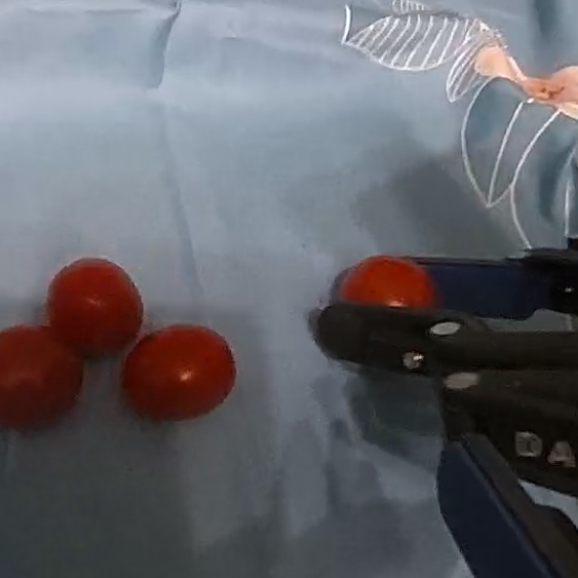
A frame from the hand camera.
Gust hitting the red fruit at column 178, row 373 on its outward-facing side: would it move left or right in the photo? right
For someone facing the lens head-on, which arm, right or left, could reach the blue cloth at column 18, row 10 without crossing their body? right
